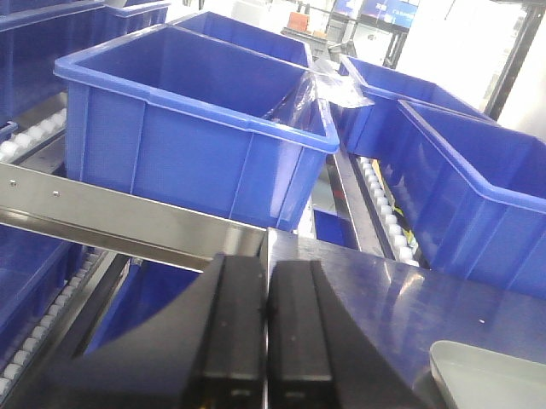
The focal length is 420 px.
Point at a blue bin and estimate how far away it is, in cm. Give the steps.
Position in the image: (171, 129)
Edges: (69, 89), (326, 154)
Size in pixels = √((326 - 69)² + (154 - 89)²) = 265 px
Physical size ≈ 32.5 cm
Depth = focal length · physical size / size in pixels = 420 · 32.5 / 265 = 51.5 cm
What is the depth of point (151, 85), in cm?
82.9
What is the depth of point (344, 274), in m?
0.511
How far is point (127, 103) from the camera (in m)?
0.514
